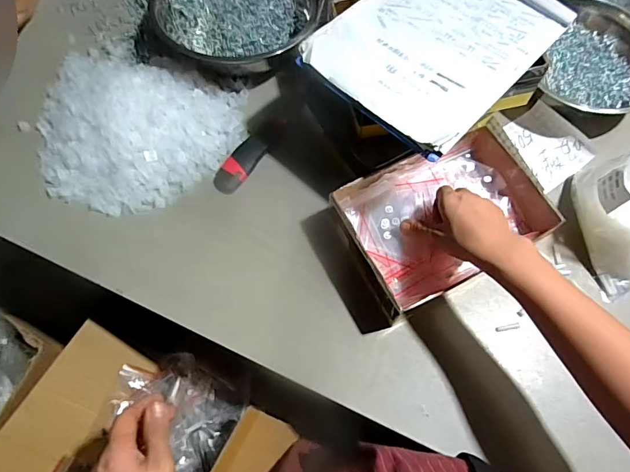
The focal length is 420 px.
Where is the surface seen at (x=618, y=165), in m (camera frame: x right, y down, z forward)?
(0.398, -0.092, 0.510)

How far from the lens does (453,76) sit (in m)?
0.479

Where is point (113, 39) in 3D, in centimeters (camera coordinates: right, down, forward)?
(-32.6, -32.3, 71.6)

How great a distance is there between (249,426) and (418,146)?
0.411m

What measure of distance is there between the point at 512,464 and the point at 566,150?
45.4 cm

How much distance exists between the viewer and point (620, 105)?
2.034 ft

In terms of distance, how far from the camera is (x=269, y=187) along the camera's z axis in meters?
0.599

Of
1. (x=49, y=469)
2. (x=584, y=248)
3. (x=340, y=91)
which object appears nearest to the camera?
(x=340, y=91)

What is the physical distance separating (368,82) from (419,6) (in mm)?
145

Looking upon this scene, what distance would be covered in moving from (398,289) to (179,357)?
0.372 m

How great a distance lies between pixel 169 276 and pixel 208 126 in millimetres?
226

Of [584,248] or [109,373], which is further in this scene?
[109,373]

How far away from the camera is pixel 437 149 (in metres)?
0.434

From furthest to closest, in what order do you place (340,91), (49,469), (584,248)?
(49,469) > (584,248) > (340,91)

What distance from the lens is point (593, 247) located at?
535 mm

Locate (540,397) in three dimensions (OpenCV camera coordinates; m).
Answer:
(0.276, 0.196, 0.487)

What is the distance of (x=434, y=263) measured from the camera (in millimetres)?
518

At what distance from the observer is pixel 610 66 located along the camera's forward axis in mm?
658

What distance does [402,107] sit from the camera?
0.463m

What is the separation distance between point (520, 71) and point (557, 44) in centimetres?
28.7

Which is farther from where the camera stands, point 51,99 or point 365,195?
point 51,99

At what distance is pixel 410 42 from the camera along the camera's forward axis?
1.641 feet
